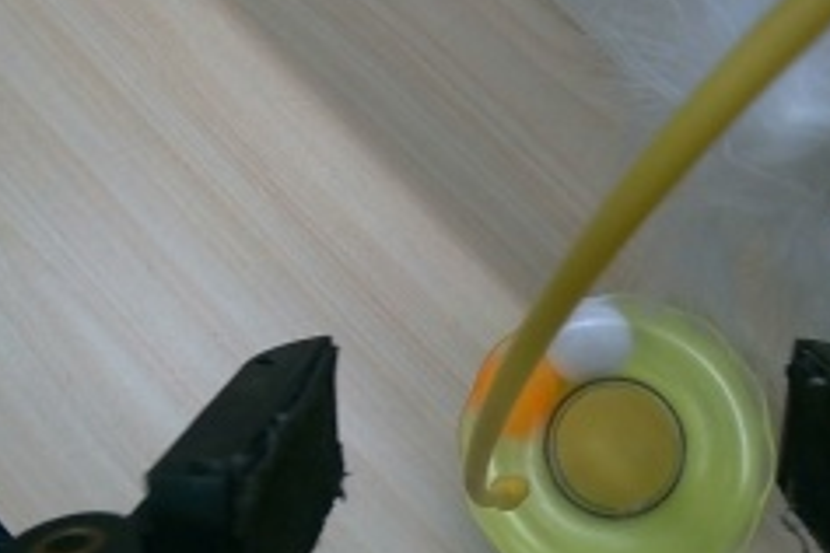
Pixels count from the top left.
the white ball at pixel (586, 351) - width: 19 millimetres
the white ball at pixel (586, 351) depth estimate: 203 millimetres
